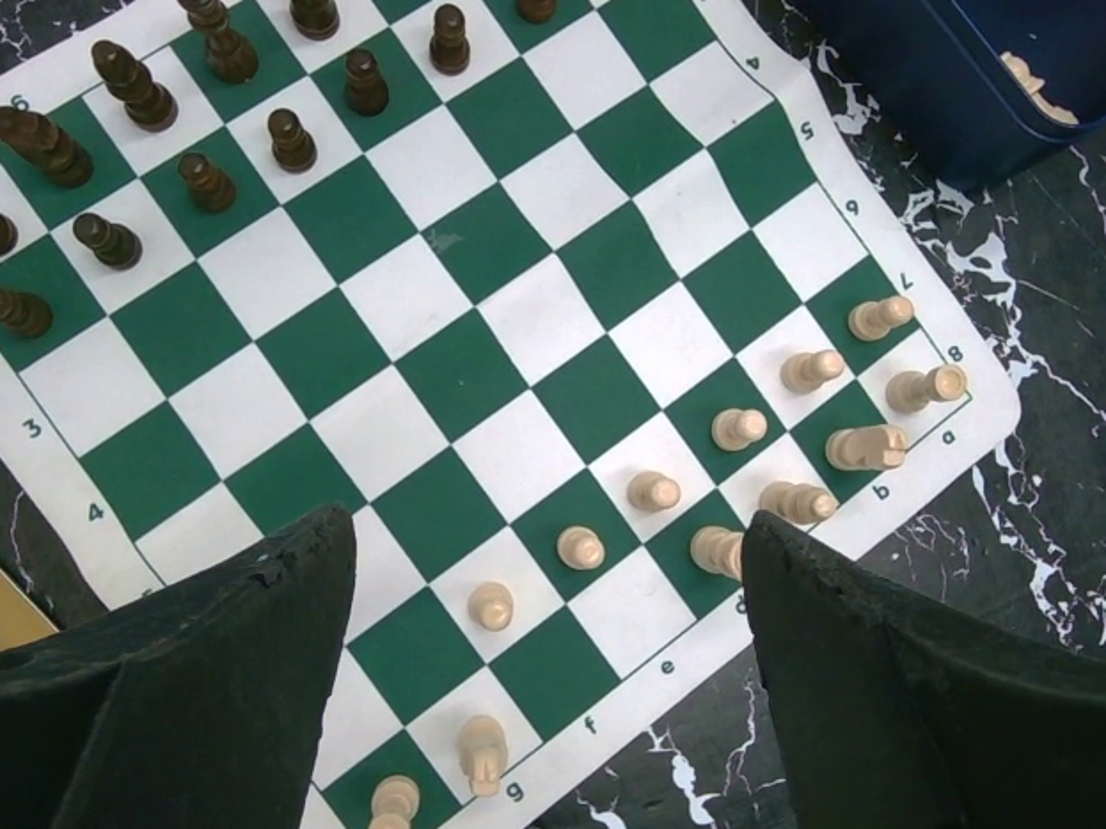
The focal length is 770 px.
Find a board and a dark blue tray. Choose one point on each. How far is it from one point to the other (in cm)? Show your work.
Board: at (453, 336), depth ≈ 29.1 cm
Dark blue tray: at (918, 45), depth ≈ 28.3 cm
Difference across the image ≈ 20.5 cm
Depth difference = 29.1 - 28.3 = 0.8 cm
Straight-line distance = √(difference across the image² + depth difference²) = √(20.5² + 0.8²) = 20.5 cm
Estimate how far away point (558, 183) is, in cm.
30.0
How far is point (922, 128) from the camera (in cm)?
30.7
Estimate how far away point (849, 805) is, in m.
0.095
